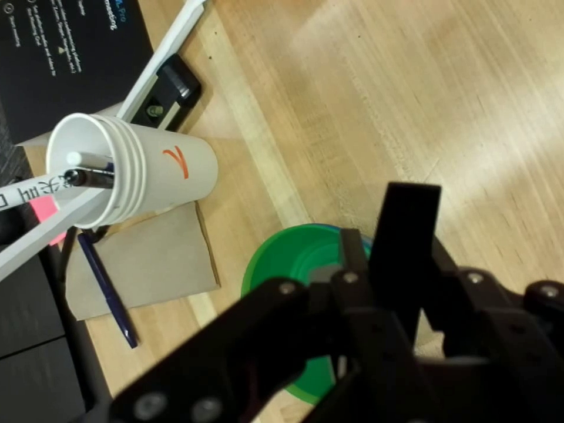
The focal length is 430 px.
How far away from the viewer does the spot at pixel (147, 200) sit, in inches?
approximately 12.7 inches
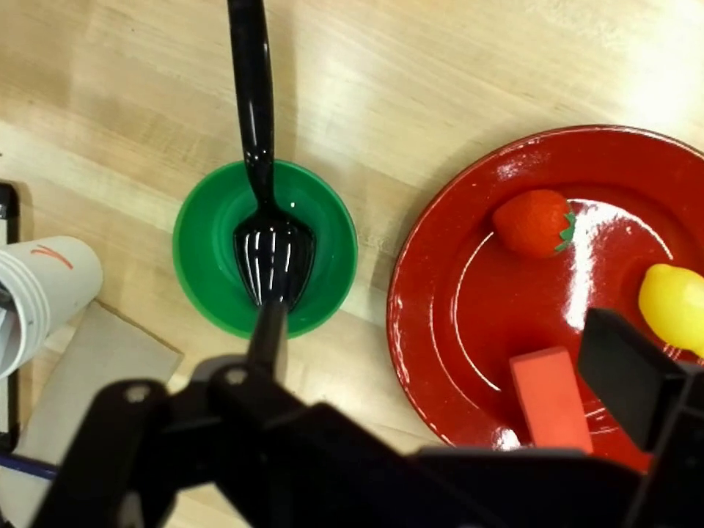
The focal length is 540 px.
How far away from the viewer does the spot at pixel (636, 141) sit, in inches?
approximately 13.5 inches
